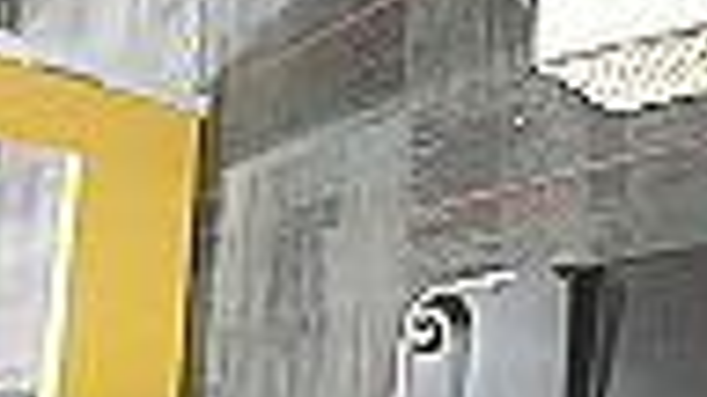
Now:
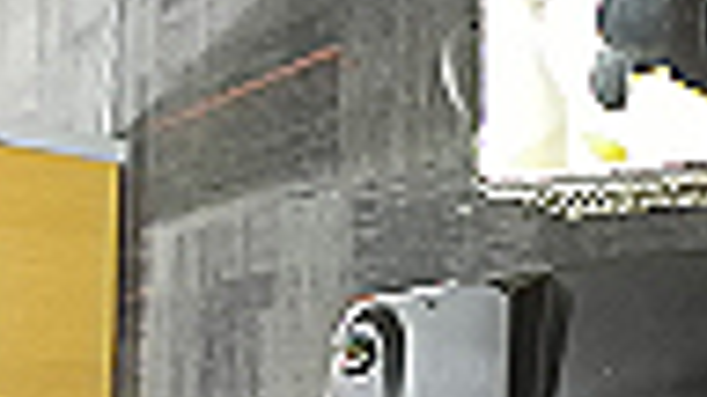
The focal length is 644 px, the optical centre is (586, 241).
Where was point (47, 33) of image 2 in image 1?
[136, 10]
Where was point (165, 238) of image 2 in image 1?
[240, 177]
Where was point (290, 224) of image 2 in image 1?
[357, 150]
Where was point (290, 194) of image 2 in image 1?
[357, 124]
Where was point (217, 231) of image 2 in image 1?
[288, 165]
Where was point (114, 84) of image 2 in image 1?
[195, 48]
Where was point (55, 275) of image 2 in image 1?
[141, 208]
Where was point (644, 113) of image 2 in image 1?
out of view
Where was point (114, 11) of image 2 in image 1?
out of view
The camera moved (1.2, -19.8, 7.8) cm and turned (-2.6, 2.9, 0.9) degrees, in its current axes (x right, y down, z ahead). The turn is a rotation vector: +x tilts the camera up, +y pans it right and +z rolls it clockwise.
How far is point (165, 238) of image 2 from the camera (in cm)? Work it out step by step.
Match in image 1: (240, 177)
Lens distortion: small
Without the rotation = (240, 177) rotated by (2.6, -2.9, -0.9) degrees = (193, 151)
Shift in y = 151 − 238 = -87 px
Pixels from centre = 151 − 241 = -90 px
Depth = (focal length × move down − pixels from centre × move ahead) ÷ shift = (644 × (-19.8) − (-90) × 7.8) ÷ (-87) = (-12751.2 − (-702)) ÷ (-87) = -12049.2 ÷ (-87) = 138.5 cm
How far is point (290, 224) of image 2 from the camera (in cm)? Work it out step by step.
Match in image 1: (357, 150)
Lens distortion: small
Without the rotation = (357, 150) rotated by (2.6, -2.9, -0.9) degrees = (316, 122)
Shift in y = 122 − 224 = -102 px
Pixels from centre = 122 − 241 = -119 px
Depth = (focal length × move down − pixels from centre × move ahead) ÷ shift = (644 × (-19.8) − (-119) × 7.8) ÷ (-102) = (-12751.2 − (-928.2)) ÷ (-102) = -11823 ÷ (-102) = 115.9 cm
